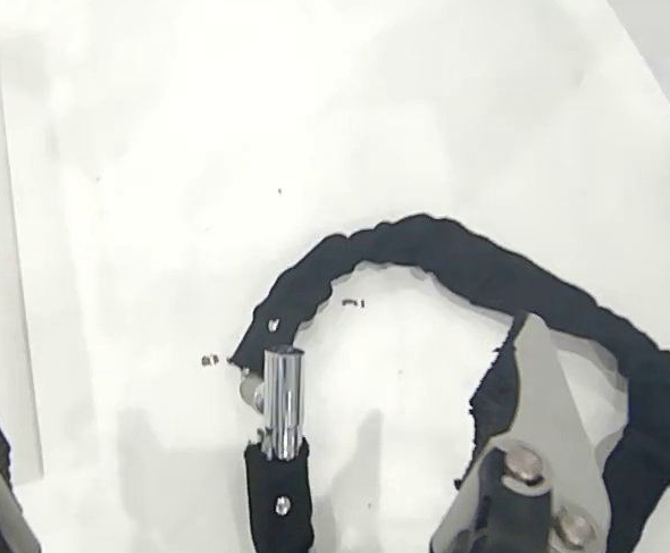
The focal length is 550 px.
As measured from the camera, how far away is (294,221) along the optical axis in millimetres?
308

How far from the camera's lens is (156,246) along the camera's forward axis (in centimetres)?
29.9

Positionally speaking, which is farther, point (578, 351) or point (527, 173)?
point (527, 173)

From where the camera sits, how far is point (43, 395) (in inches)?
10.48

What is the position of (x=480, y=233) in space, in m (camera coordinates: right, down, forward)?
(0.077, -0.023, 0.310)

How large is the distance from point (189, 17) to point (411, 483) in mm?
317

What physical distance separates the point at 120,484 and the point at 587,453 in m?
0.226

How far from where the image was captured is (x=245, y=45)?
1.147 ft

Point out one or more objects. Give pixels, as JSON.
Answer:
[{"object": "chain", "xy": [658, 408]}]

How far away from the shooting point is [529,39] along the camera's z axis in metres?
0.357

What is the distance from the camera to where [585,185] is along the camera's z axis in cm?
32.3

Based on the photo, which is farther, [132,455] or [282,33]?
[282,33]

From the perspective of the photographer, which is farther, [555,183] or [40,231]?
[555,183]

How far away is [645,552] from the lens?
10.20 inches

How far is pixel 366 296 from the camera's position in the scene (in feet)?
0.966

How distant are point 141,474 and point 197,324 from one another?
8.1 centimetres

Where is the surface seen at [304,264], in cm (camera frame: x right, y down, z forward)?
(-1.6, -0.6, 28.3)

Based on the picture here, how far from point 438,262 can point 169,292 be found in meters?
0.142
